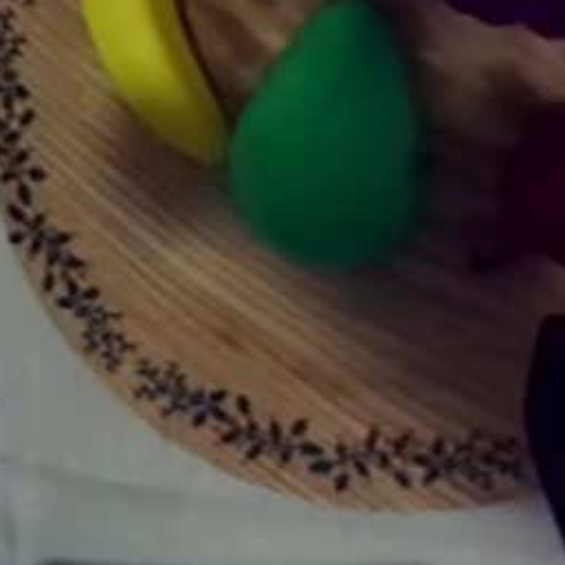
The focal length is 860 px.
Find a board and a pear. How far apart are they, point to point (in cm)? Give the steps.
Board: pixel (410, 346), depth ≈ 29.0 cm
Pear: pixel (326, 150), depth ≈ 24.0 cm
Difference across the image ≈ 7.4 cm
Depth difference = 29.0 − 24.0 = 5.0 cm
Straight-line distance = √(difference across the image² + depth difference²) = √(7.4² + 5.0²) = 8.9 cm
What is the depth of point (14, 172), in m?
0.322
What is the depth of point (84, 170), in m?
0.315
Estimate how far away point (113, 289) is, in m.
0.317
